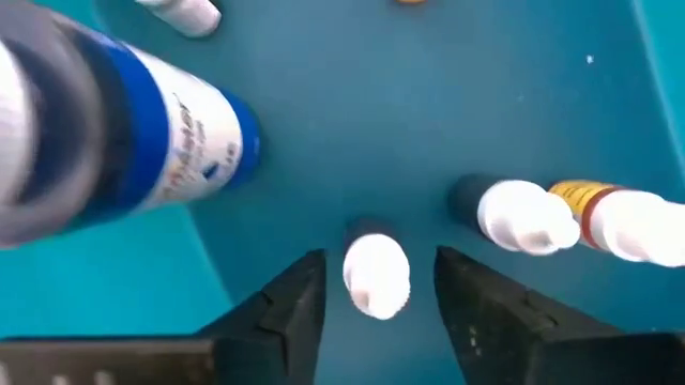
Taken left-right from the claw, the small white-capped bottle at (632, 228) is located 5.8 centimetres right.
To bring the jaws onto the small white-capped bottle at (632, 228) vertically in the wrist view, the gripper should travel 2.0 centimetres up.
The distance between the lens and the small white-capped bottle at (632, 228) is 8.2 centimetres.
